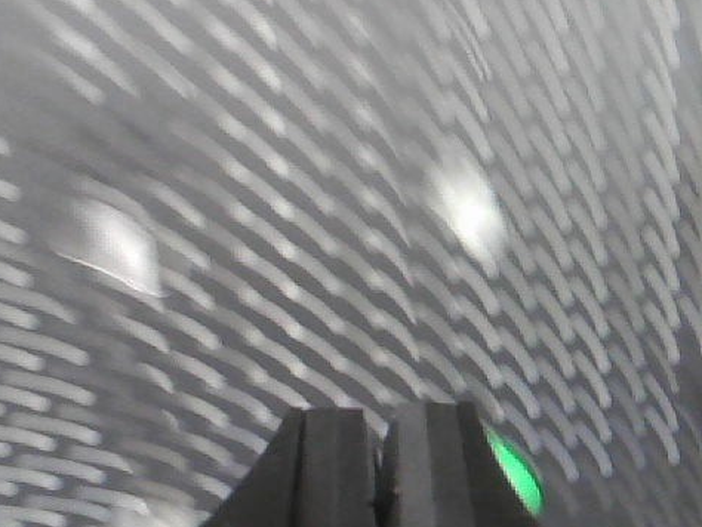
Query: How far back from the spot at pixel [495, 505] is the spot at pixel [267, 73] along the optical axis? In cm, please. Leave out the unit.
Result: 16.4
Query: Checking: how far is the spot at pixel [132, 191] from my camera right now? In cm, please. Leave out the unit.
Result: 24.8
Query: In this picture, how far from the camera is the spot at pixel [279, 393]? In cm, please. Leave out the unit.
Result: 28.1
Query: What depth does the camera see the spot at pixel [141, 244] at? In cm, please. Leave out the unit.
Result: 25.5
Query: What's the camera depth reading for the spot at pixel [664, 76]? In cm, please. Leave out the unit.
Result: 28.8
Query: What's the z-distance of the spot at pixel [111, 308] from the camera? In cm, please. Leave out the unit.
Result: 25.9
